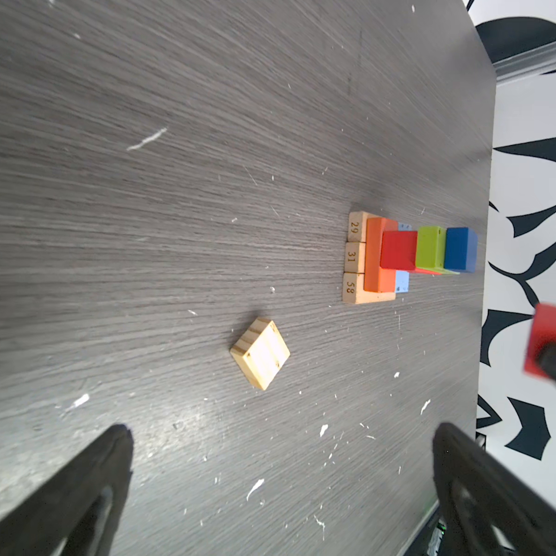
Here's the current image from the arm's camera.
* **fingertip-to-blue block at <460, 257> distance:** 198 millimeters
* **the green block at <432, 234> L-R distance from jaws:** right 115 millimeters
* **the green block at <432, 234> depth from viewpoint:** 227 millimeters
